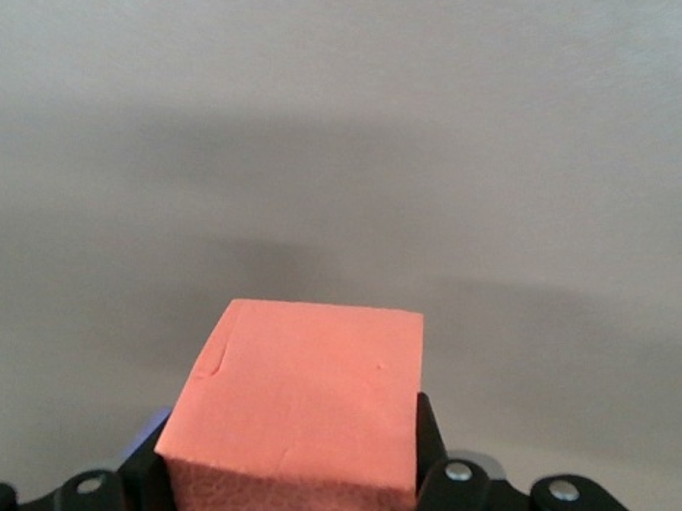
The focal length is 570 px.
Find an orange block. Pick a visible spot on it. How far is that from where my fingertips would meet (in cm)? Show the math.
Where the fingertips would meet: at (303, 416), depth ≈ 16.4 cm
Orange block: at (286, 442), depth ≈ 11.9 cm
Ahead = object depth - fingertip depth = 11.9 - 16.4 = -4.5 cm
Right of the fingertips ≈ -0.1 cm
Down from the fingertips ≈ -1.1 cm
Distance = √(ahead² + right² + down²) = √((-4.5)² + (-0.1)² + (-1.1)²) = 4.6 cm
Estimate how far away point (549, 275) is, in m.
0.257
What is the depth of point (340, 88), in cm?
25.5
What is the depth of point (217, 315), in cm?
29.8
